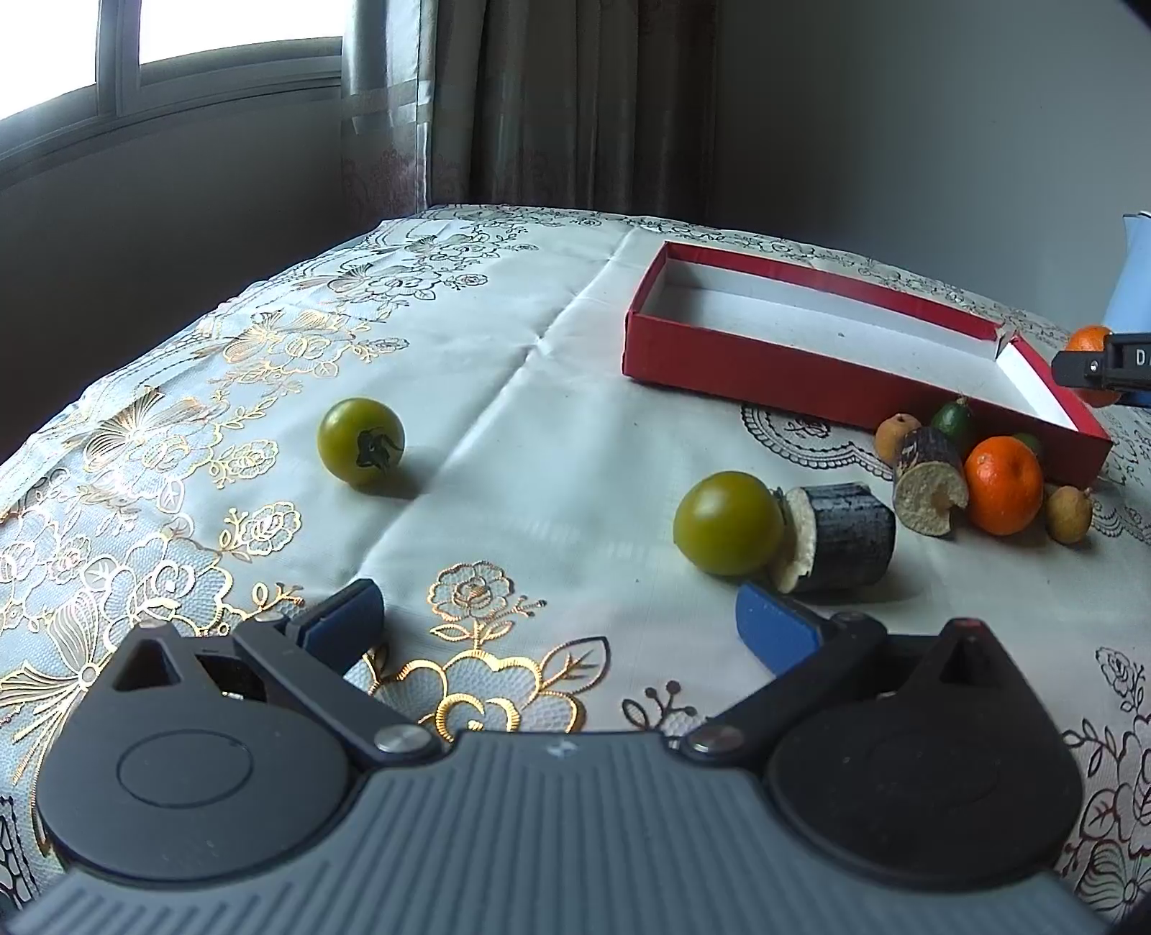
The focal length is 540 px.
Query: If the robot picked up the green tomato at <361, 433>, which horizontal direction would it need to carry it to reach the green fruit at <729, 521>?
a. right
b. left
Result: a
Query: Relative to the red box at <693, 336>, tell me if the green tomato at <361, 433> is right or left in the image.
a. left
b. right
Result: a
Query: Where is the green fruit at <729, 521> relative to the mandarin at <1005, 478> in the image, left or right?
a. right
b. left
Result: b
